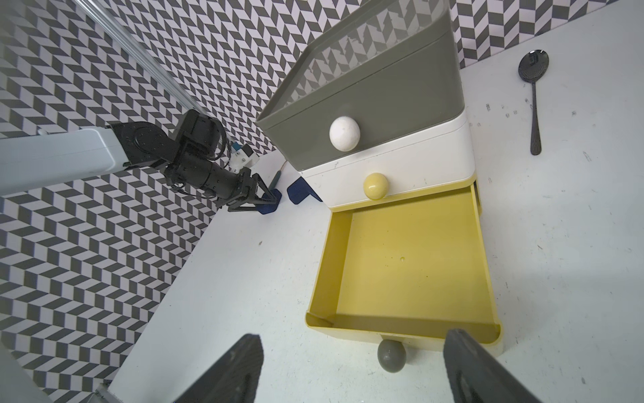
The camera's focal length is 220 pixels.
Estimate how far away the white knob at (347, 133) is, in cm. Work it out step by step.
True size ≈ 2.7 cm
Opposite edges: (329, 133), (359, 133)
Apparent size = 359 - 329 = 30 px
Distance = focal length × true size / apparent size = 220 × 2.7 / 30 = 19.8 cm
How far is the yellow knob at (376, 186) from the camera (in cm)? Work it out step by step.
True size ≈ 2.8 cm
Opposite edges: (376, 173), (376, 199)
Apparent size = 199 - 173 = 26 px
Distance = focal length × true size / apparent size = 220 × 2.8 / 26 = 23.7 cm
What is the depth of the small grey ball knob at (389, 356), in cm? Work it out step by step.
True size ≈ 2.7 cm
Opposite edges: (377, 356), (406, 356)
Apparent size = 406 - 377 = 29 px
Distance = focal length × true size / apparent size = 220 × 2.7 / 29 = 20.5 cm
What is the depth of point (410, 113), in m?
0.192
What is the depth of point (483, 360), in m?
0.071
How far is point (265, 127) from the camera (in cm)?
24.0
